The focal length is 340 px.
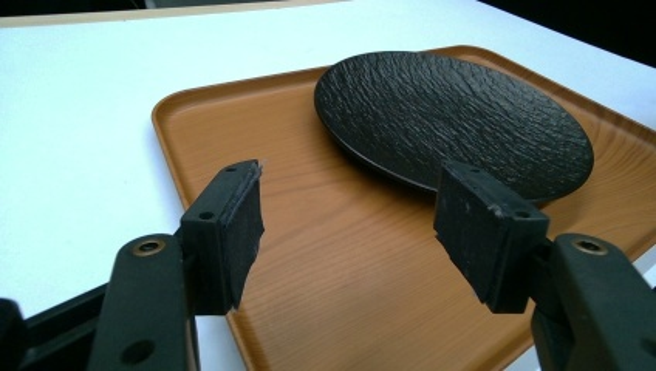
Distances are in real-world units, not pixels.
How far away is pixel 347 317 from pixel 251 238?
8.5cm

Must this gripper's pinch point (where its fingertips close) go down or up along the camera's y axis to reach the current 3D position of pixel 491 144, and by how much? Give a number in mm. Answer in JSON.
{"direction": "up", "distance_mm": 27}

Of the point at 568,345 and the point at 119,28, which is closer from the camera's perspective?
the point at 568,345

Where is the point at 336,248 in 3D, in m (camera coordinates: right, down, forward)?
(0.005, 0.034, 0.186)

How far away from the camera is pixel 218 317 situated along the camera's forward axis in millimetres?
154

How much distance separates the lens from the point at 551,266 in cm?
7.1

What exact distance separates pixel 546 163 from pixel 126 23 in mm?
443

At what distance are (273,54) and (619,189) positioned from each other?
0.332 m

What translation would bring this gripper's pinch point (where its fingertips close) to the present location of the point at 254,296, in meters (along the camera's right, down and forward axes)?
(-0.040, 0.058, 0.053)

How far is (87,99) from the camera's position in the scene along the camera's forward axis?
26.5 cm

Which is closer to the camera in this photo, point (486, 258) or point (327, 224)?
point (486, 258)

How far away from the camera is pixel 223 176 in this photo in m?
0.095

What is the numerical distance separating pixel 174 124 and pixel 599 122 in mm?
383

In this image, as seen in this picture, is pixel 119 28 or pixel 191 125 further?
pixel 119 28

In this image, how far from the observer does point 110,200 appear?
0.196 metres

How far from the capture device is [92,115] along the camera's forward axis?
252 mm

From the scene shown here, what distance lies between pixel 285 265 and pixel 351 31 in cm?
36.2

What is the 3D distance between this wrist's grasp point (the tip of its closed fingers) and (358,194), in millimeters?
112

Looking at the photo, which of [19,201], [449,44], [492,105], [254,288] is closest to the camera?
[254,288]

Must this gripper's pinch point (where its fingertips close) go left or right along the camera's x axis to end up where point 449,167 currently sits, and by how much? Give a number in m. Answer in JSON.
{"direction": "right", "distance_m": 0.032}

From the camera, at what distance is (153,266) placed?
0.066 metres

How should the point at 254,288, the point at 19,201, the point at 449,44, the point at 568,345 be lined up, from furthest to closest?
the point at 449,44 > the point at 19,201 > the point at 254,288 > the point at 568,345

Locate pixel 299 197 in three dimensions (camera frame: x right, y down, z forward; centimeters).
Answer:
(-1.8, 0.7, 21.0)

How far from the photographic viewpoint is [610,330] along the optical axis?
0.168 ft

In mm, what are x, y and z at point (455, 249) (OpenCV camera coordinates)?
(37, 19, 97)

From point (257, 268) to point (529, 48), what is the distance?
49.1 cm

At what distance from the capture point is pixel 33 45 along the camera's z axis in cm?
31.9
